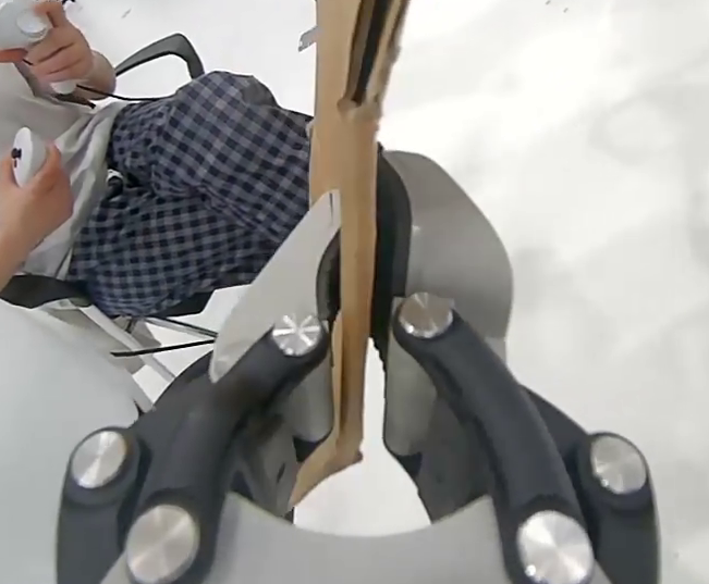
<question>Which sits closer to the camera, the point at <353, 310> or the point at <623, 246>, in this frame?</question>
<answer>point at <353, 310></answer>
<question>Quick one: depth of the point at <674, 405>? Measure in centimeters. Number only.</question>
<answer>23.6</answer>
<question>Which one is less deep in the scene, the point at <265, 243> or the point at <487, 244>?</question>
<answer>point at <487, 244></answer>
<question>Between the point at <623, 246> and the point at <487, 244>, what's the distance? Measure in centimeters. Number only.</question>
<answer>21.0</answer>
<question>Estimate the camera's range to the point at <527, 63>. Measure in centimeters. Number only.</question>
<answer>36.3</answer>
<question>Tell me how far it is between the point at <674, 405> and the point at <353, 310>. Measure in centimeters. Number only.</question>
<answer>20.3</answer>
